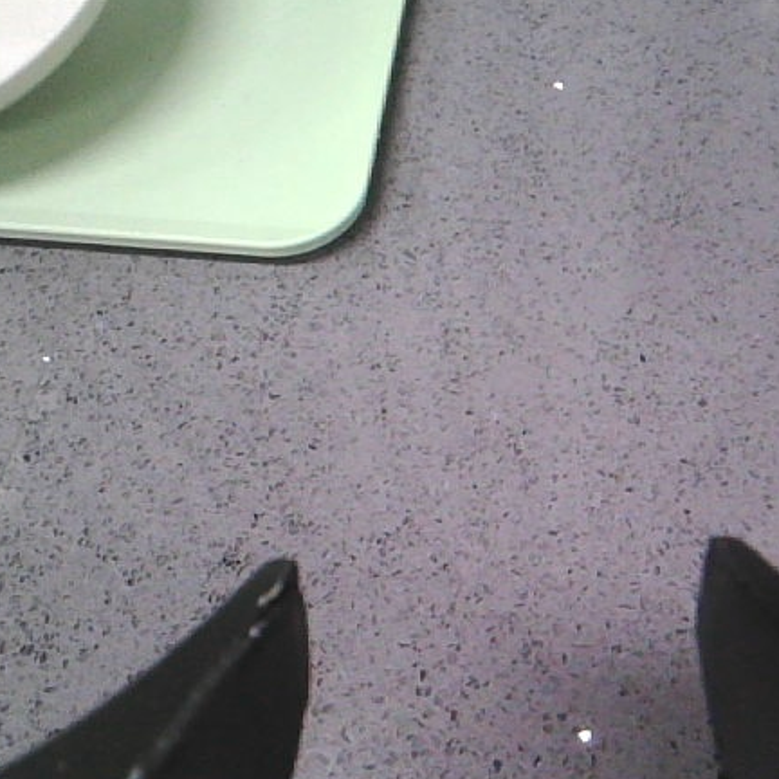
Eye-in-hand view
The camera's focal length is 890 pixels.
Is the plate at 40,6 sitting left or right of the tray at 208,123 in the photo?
Left
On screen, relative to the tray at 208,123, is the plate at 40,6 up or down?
Up
